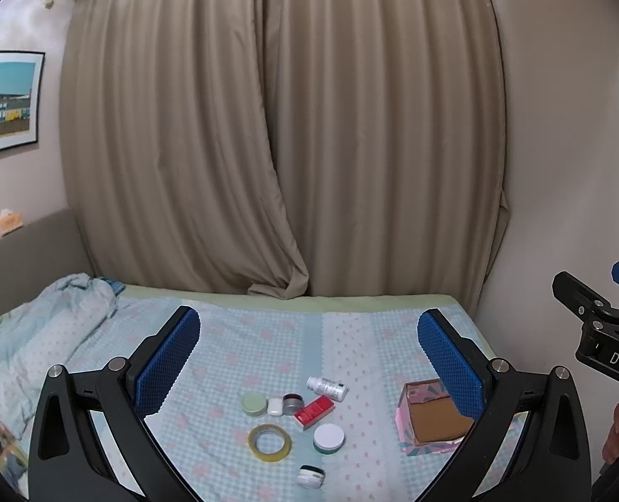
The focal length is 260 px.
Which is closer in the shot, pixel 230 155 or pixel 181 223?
pixel 230 155

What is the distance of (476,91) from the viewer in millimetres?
632

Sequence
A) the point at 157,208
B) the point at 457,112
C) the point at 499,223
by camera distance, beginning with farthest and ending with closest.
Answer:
1. the point at 157,208
2. the point at 499,223
3. the point at 457,112

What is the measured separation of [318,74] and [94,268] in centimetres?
164.3

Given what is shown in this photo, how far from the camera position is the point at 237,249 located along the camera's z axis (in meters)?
1.042

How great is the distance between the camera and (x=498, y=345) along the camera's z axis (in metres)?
0.837

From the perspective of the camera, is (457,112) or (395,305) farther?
(395,305)

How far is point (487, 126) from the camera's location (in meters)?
0.697

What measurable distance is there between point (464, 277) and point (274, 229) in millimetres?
866

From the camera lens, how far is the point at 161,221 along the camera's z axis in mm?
1041

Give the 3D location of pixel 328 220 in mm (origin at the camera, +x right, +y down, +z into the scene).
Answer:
(74, -117, 983)

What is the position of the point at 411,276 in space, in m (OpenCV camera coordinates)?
(0.448, 0.113, 1.073)

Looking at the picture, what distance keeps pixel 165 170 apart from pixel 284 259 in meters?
0.656

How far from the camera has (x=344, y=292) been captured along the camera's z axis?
1161 millimetres

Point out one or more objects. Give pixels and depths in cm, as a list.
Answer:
- pale blue checked bedspread [247,348]: 87.2 cm
- flat red rectangular carton [313,412]: 59.9 cm
- white-lidded green jar [329,438]: 51.2 cm
- round pale green lidded jar [254,403]: 64.1 cm
- short dark-topped metal tin [292,402]: 63.0 cm
- white plastic bottle [327,388]: 67.2 cm

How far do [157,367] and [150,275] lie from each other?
1379 millimetres

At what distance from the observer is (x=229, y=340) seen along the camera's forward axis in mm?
912

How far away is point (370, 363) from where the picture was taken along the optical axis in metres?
0.801
